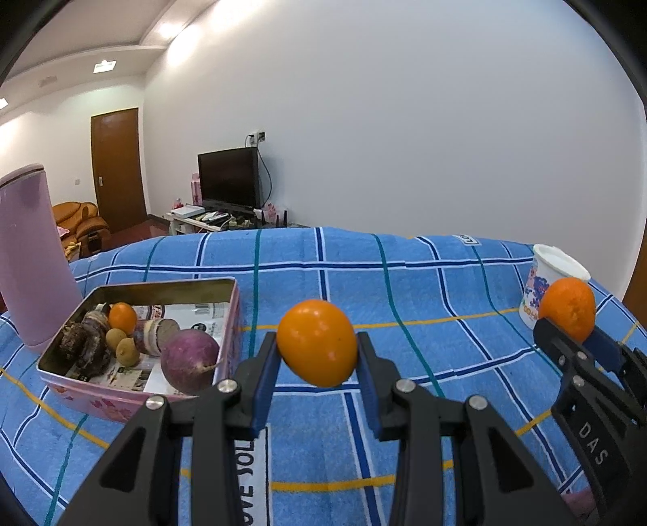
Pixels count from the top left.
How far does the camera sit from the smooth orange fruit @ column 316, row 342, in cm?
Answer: 9.8 centimetres
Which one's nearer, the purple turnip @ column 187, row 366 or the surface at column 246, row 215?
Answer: the purple turnip @ column 187, row 366
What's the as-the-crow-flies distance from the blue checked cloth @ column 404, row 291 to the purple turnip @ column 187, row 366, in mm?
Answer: 244 millimetres
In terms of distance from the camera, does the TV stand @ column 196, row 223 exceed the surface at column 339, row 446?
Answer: yes
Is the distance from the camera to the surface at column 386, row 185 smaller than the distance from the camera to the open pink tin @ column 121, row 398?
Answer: no
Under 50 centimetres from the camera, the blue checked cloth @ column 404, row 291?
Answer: yes
